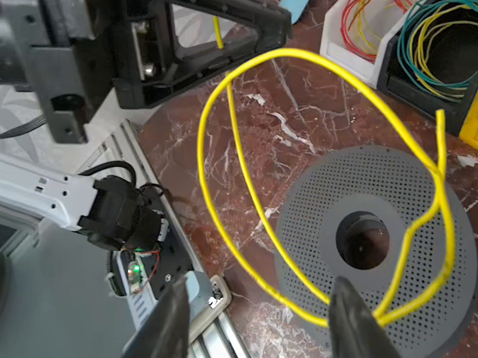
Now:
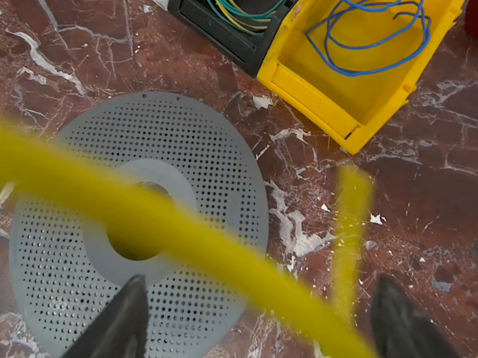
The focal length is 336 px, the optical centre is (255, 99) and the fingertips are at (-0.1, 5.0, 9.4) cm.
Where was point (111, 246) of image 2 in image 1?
[341, 256]
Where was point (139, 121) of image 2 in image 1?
[358, 166]
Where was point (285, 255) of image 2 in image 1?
out of view
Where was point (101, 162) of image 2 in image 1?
[328, 196]
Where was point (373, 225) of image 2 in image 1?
out of view
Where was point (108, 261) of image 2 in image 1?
[339, 268]
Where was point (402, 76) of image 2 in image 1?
out of view
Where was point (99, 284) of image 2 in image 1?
[331, 284]
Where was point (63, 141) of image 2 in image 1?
[302, 183]
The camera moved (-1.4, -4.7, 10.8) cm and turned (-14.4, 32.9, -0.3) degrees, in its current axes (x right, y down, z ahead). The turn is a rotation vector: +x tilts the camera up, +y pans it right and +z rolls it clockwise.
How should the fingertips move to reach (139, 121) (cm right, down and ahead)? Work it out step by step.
In image 1: (358, 166)
Lens distortion: small, but non-square pixels can throw off triangulation
Estimated depth ≈ 28.6 cm
Right of the camera ≈ -9.9 cm
Down from the camera ≈ 1.7 cm
Offset = (right, down, depth) − fingertips = (-9.9, 1.7, 28.6) − (-0.1, 5.0, 9.4) = (-9.8, -3.3, 19.2) cm
Between the fingers? no
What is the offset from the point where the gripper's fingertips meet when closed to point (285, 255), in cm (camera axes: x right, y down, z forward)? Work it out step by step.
In image 1: out of view, so can't triangulate
Estimated depth ≈ 31.6 cm
Right of the camera ≈ 2.9 cm
Down from the camera ≈ 13.7 cm
Offset = (right, down, depth) − fingertips = (2.9, 13.7, 31.6) − (-0.1, 5.0, 9.4) = (3.0, 8.7, 22.2) cm
Between the fingers? no
